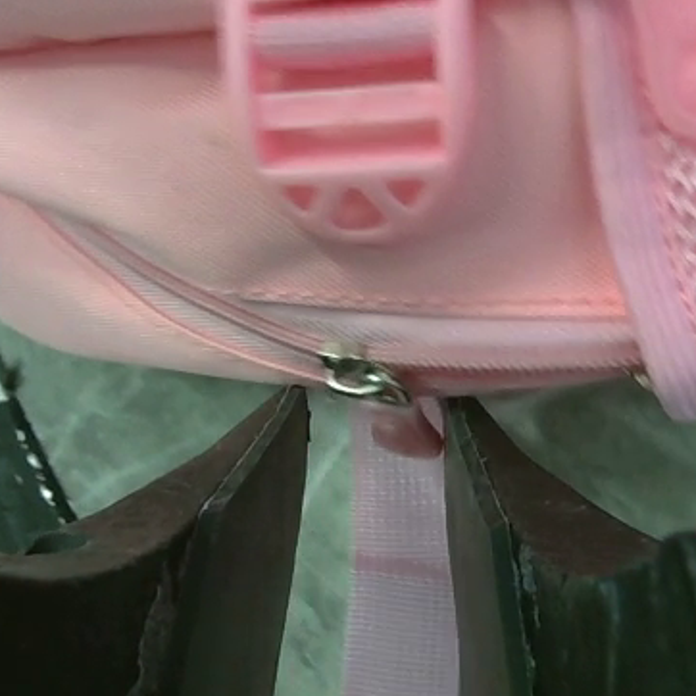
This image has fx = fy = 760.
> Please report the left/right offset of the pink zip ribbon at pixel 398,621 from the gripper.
0.5 cm to the right
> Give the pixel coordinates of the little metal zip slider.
362,377
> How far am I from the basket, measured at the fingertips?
not in view
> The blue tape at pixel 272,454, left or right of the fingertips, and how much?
blue tape not found
